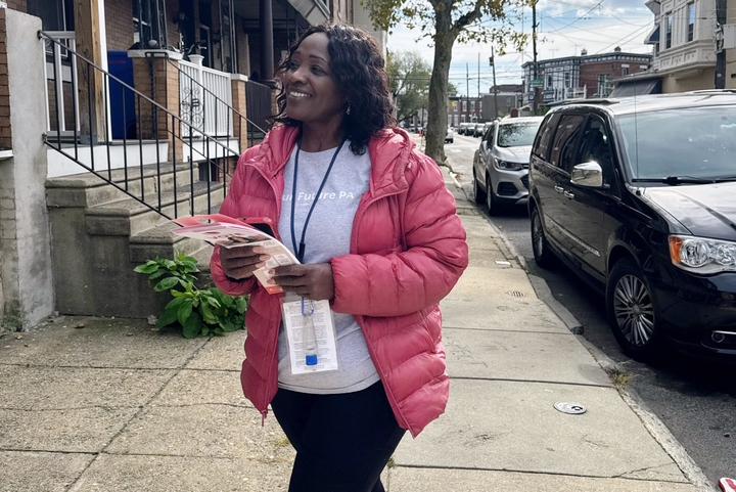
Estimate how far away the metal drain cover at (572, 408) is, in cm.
421.5
